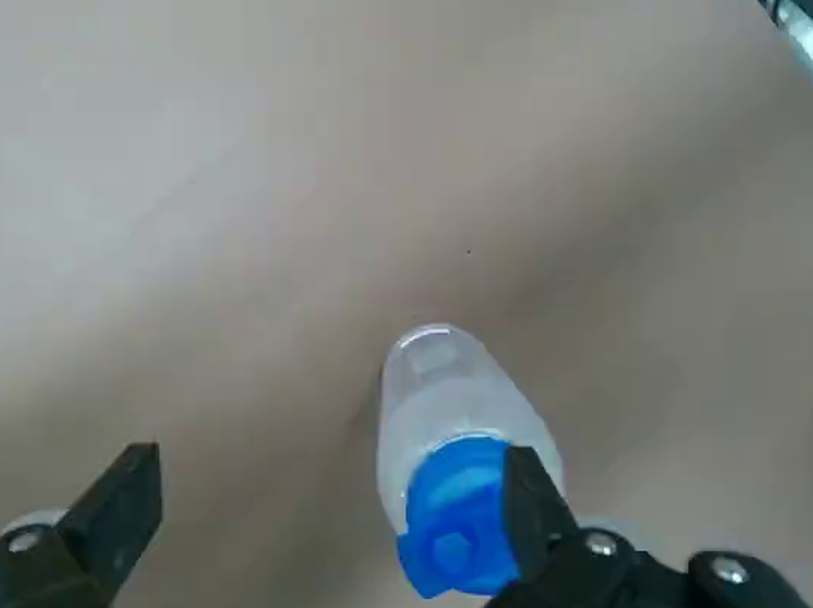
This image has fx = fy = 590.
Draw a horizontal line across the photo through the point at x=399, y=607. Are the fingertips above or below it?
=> above
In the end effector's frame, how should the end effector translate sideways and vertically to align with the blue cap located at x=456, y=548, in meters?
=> 0.043 meters to the right, then 0.070 meters down
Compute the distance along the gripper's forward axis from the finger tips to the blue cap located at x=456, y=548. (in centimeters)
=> 6.5 centimeters
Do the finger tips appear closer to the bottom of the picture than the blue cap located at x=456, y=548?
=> no
